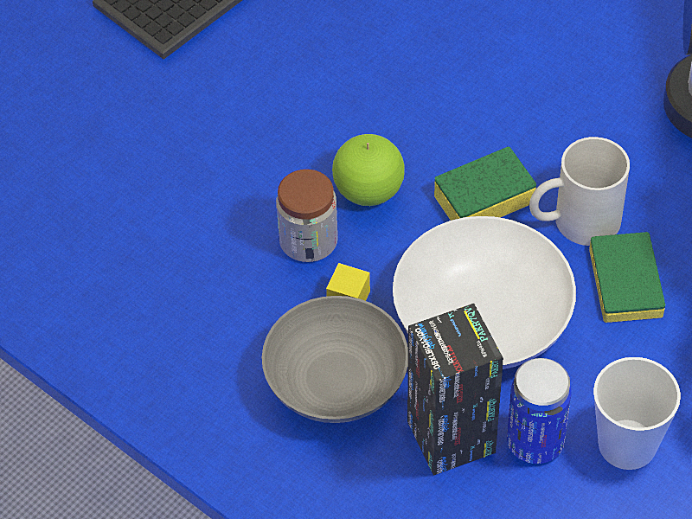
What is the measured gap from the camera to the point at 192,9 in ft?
8.000

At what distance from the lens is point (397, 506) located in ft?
6.711

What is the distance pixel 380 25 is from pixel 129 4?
12.33 inches

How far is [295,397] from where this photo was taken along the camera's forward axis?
211.3cm

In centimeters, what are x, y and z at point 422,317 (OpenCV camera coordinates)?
(8.4, 6.4, 216.8)

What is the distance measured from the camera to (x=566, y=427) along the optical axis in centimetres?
204.3

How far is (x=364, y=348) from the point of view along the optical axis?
215.2cm

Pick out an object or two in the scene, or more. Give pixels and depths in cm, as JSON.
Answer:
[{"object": "cube", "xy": [349, 283], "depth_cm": 216.7}, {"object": "jar", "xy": [539, 411], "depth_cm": 198.7}]

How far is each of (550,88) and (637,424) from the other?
1.569 feet

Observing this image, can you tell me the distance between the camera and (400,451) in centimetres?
208.4

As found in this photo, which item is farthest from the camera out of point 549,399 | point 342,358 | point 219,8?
point 219,8

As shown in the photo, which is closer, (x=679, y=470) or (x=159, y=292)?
(x=679, y=470)

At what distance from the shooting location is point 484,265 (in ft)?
7.253

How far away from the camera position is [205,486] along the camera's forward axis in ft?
6.772

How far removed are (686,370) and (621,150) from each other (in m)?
0.254

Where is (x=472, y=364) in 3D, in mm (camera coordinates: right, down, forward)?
(124, 103, 1924)

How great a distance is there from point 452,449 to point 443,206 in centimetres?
34.3

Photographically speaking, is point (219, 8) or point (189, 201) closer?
point (189, 201)
